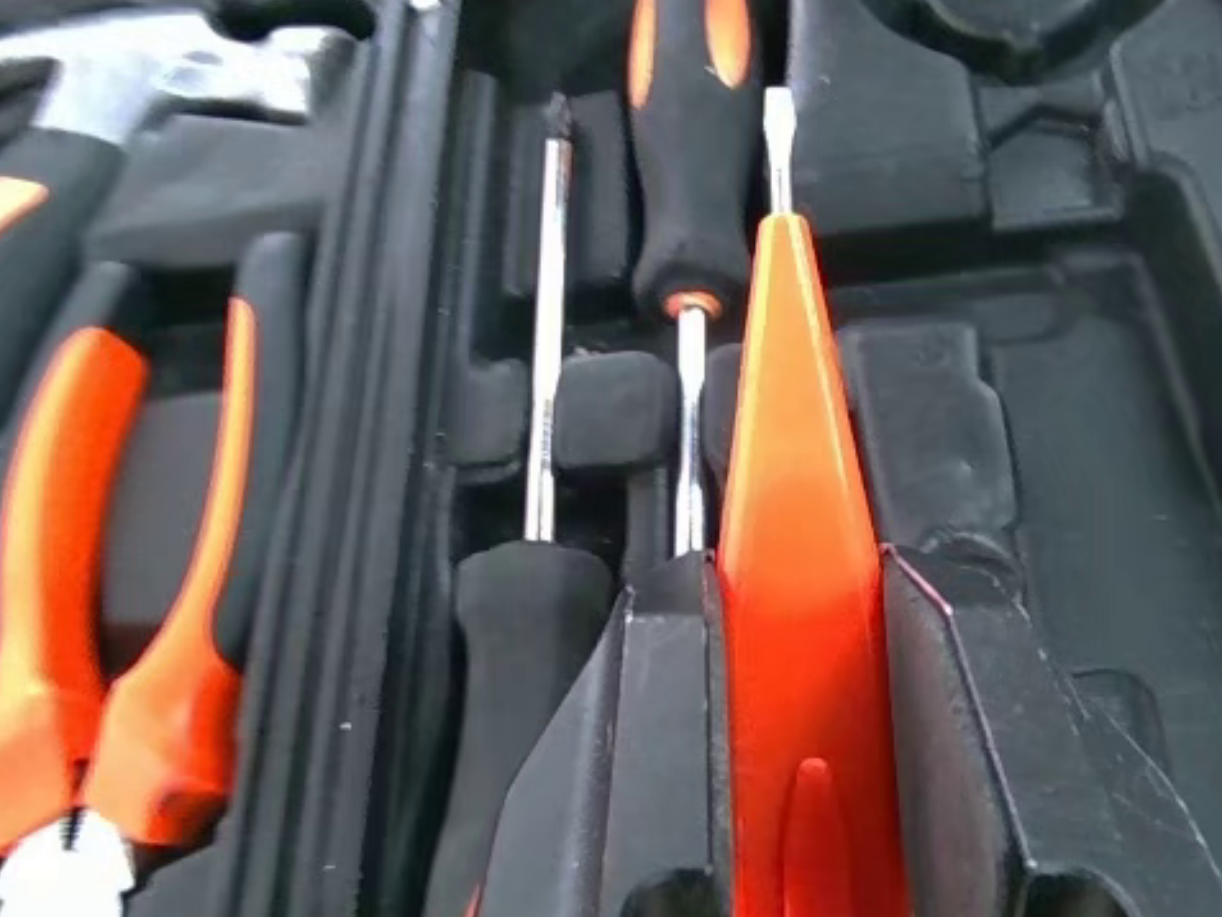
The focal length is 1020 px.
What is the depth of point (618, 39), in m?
0.20
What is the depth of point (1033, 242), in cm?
16.5
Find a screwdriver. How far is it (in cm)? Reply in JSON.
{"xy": [695, 44], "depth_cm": 17.7}
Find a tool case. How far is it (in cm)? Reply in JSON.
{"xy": [1213, 631], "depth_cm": 14.0}
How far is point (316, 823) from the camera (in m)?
0.13
